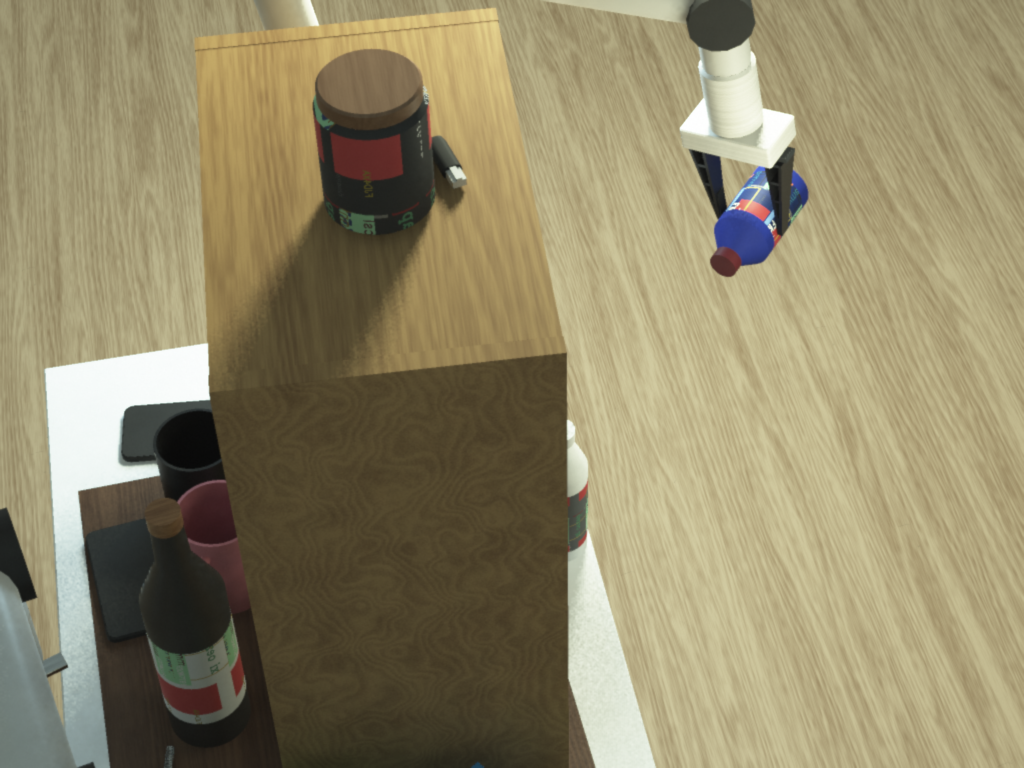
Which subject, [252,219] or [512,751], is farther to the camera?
[512,751]

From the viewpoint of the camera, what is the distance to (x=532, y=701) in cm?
176.5

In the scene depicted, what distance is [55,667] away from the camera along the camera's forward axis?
1.766 m

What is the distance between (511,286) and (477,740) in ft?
1.621

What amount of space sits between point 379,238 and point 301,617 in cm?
32.2

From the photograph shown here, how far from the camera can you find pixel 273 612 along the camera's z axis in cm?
162.3

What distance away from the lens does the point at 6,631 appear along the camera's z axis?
1527mm

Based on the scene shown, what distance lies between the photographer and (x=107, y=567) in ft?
6.628

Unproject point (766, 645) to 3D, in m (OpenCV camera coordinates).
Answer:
(0.342, 0.351, 2.724)

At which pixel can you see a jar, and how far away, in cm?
(374, 141), 145.9 cm

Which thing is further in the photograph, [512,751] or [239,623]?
[239,623]

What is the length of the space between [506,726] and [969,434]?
1379 millimetres

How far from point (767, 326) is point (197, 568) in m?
1.557

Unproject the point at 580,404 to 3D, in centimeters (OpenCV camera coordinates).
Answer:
(10.2, 3.1, 302.6)

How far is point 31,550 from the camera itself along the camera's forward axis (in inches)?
112.72

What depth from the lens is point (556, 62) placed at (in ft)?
11.734

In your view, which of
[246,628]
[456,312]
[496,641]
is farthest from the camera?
[246,628]

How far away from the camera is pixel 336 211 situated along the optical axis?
1526mm

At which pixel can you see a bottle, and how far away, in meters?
(752, 224), 2.076 meters
